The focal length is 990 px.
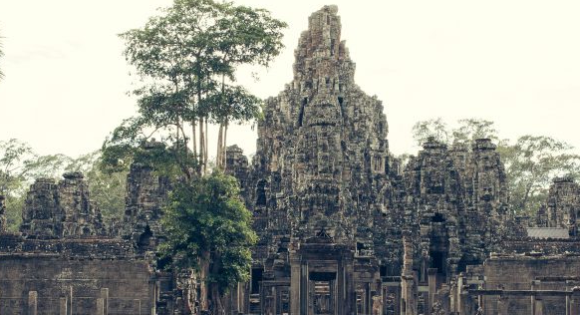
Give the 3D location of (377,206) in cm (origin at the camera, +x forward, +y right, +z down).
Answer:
(4717, 416, 235)

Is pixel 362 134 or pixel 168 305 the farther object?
pixel 362 134

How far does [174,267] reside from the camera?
36793 millimetres

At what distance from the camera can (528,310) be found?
1217 inches

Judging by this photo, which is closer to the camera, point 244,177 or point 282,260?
point 282,260

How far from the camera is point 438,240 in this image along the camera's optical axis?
138 ft

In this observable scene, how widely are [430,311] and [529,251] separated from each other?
4684 mm

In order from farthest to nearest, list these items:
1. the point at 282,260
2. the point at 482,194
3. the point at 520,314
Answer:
1. the point at 482,194
2. the point at 282,260
3. the point at 520,314

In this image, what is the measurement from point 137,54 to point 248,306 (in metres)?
11.8

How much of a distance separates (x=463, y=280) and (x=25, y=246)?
60.9 feet

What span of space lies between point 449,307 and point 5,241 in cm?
1899

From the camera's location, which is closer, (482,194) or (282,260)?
(282,260)

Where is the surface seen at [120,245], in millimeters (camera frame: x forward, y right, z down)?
(41981, -7146, 3714)

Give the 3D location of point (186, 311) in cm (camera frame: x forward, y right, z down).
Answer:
(2983, -309, 462)

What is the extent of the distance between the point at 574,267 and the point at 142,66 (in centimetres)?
1681

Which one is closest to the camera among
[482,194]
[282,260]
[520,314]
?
[520,314]

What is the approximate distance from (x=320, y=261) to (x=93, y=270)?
7.92 m

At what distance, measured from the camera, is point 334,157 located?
140 feet

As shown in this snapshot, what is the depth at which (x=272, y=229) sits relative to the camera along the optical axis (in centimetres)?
4729

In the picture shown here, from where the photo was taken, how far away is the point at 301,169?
1724 inches

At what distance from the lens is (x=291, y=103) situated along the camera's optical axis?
165ft

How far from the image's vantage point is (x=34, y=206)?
47.5 metres
